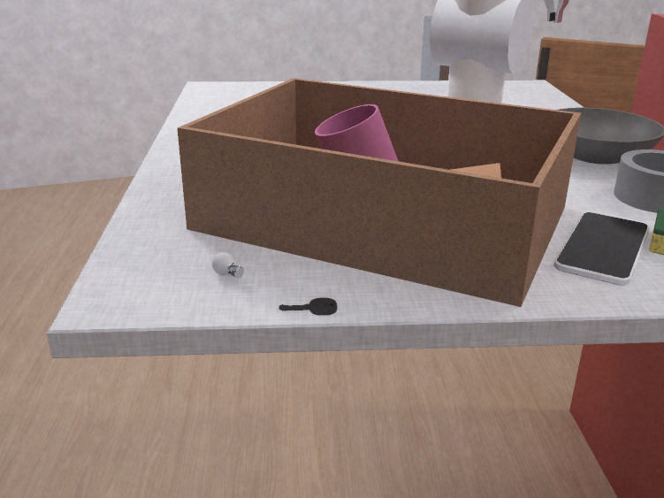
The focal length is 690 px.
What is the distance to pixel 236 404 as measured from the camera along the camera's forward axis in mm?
1908

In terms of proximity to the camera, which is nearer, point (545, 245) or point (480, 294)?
point (480, 294)

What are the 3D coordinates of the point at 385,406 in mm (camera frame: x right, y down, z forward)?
(149, 436, 1907)

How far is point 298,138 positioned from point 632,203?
17.64 inches

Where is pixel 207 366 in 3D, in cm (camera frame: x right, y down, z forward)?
(-37.4, 35.2, 206.2)

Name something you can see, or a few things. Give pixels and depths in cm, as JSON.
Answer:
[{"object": "key", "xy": [315, 307], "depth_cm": 63.3}, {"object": "phone", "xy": [603, 249], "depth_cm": 73.3}, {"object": "bowl", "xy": [613, 130], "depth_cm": 106.8}]

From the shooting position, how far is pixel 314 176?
68.3cm

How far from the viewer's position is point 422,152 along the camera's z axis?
897 mm

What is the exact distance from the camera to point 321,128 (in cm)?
80.0

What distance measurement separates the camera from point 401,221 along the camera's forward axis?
0.66 metres

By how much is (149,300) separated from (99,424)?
1334mm

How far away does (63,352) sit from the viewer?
0.61 meters

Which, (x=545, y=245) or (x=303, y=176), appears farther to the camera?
(x=545, y=245)

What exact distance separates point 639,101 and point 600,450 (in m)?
0.85

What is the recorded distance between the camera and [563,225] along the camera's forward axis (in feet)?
2.65

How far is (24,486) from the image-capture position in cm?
163.9

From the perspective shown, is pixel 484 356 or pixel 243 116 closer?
pixel 243 116

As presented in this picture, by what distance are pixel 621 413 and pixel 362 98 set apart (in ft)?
3.61
